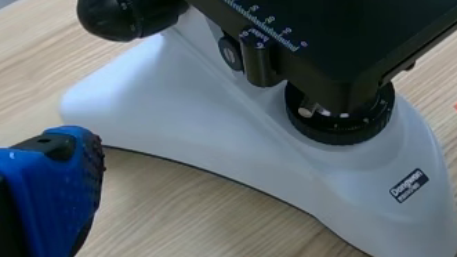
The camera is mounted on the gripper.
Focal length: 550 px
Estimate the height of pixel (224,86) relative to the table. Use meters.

0.067

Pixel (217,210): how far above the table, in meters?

0.000

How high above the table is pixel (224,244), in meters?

0.000

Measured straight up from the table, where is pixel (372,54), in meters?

0.185

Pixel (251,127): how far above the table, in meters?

0.061

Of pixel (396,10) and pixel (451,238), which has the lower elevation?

pixel (451,238)

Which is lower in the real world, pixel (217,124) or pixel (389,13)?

pixel (217,124)

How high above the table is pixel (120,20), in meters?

0.128

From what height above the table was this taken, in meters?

0.326

